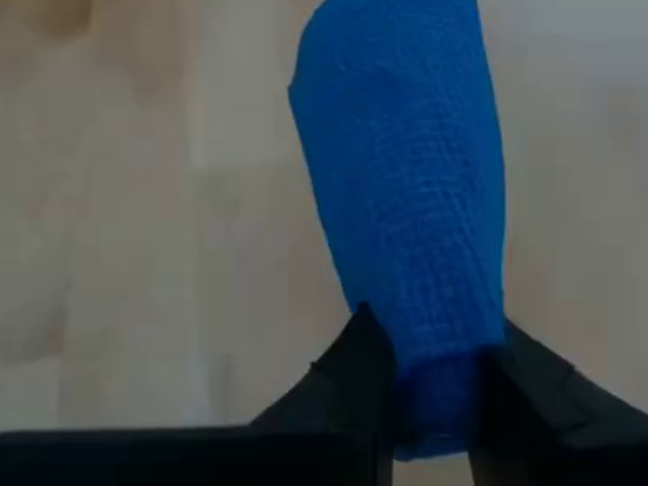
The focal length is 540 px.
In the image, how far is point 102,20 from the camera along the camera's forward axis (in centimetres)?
25.9

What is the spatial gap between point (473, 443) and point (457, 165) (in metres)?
0.048

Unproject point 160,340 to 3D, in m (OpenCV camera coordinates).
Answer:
(-0.051, 0.031, 0.178)

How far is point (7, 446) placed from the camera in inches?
1.45

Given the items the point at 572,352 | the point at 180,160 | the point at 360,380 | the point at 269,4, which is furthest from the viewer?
the point at 269,4

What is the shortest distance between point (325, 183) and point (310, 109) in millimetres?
18

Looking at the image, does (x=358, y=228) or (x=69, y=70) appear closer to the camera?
(x=358, y=228)

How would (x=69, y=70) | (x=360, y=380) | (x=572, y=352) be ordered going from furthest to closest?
(x=69, y=70) → (x=572, y=352) → (x=360, y=380)

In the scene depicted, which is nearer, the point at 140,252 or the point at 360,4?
the point at 360,4

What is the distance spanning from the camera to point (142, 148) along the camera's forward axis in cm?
21.9

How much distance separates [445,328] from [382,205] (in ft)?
0.082

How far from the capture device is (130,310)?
18.4 cm

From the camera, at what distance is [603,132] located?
0.220m

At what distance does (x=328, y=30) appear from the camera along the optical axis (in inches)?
4.46

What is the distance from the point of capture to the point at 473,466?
0.087 metres

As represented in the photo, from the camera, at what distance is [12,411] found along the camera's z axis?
168 millimetres

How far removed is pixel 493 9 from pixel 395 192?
0.212 m

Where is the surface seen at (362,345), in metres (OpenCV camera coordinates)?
(0.006, 0.015, 0.082)

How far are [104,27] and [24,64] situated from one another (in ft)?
0.125

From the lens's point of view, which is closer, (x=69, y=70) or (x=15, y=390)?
(x=15, y=390)

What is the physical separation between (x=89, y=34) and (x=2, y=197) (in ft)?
0.301

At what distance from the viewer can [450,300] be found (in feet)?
0.282

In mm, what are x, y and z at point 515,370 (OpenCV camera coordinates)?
(26, 17, 72)
